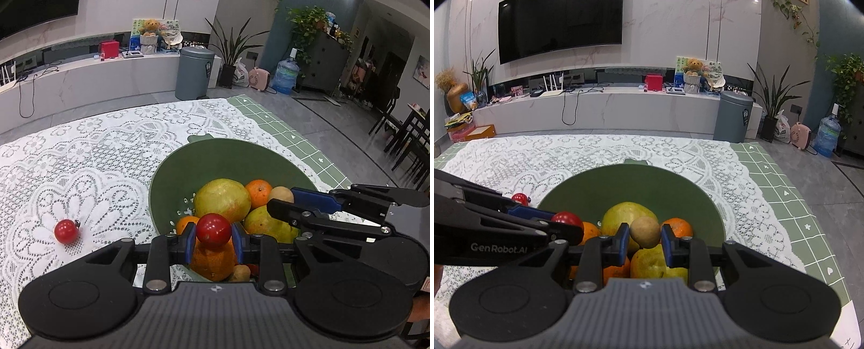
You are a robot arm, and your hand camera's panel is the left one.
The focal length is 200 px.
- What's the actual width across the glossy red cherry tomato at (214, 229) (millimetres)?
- 27 millimeters
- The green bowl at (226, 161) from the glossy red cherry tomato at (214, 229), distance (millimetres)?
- 140 millimeters
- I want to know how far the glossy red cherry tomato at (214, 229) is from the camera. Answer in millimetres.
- 144 millimeters
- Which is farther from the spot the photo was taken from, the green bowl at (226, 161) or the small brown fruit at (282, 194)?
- the green bowl
